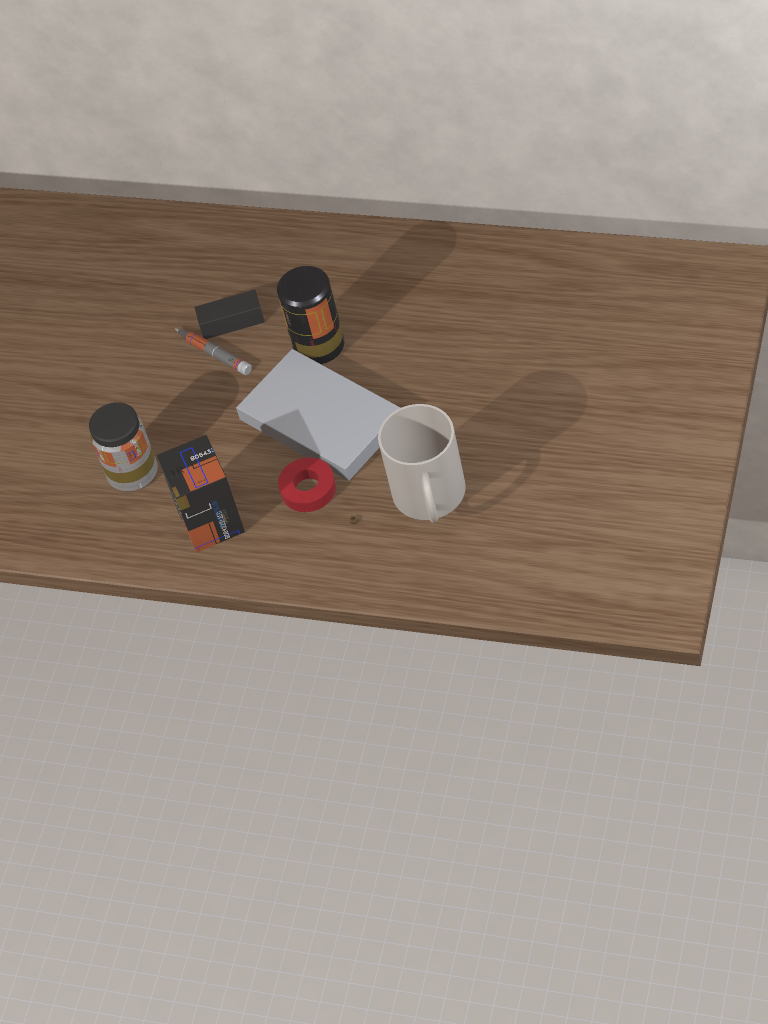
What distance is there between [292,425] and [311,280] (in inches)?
7.09

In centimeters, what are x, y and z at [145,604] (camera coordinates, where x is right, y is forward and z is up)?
(-38.1, 393.6, -14.8)

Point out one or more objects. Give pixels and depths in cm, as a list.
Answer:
- marker [216, 351]: 312.8 cm

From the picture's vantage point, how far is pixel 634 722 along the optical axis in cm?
367.7

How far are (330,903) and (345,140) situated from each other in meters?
1.113

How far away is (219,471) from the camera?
113.72 inches

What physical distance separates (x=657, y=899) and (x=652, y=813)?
0.454 ft

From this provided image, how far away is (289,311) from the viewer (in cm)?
302.9

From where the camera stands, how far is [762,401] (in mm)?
3478

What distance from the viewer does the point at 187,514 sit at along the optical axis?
2906 mm

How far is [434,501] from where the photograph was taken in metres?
2.916

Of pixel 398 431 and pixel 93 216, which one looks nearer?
pixel 398 431

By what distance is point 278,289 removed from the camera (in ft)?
9.944

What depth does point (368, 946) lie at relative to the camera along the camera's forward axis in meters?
3.529

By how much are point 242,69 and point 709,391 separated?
735 mm

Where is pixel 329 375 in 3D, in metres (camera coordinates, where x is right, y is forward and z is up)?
(-0.068, 3.062, 0.170)

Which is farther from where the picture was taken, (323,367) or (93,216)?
(93,216)

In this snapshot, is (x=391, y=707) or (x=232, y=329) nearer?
(x=232, y=329)
